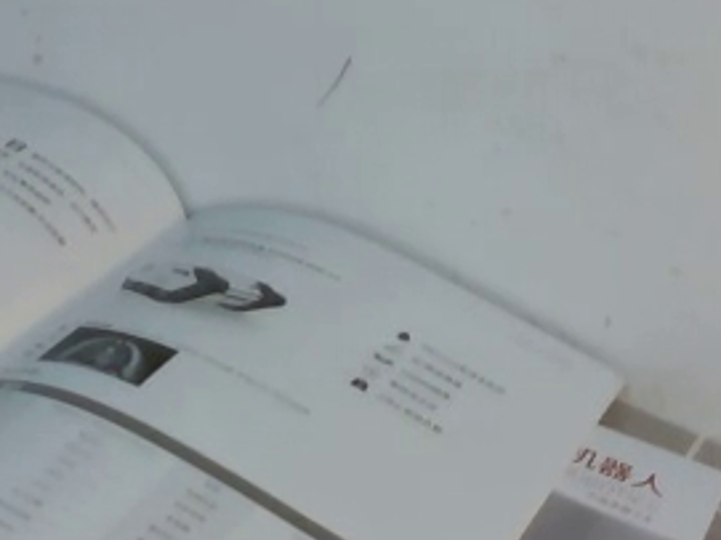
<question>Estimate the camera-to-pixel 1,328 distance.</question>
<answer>60.8cm</answer>
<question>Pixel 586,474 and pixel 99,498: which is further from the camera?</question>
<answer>pixel 586,474</answer>
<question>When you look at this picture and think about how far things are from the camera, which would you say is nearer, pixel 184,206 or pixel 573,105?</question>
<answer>pixel 573,105</answer>
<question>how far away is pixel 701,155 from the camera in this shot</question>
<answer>60.7cm</answer>
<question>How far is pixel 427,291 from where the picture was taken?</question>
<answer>67.6cm</answer>
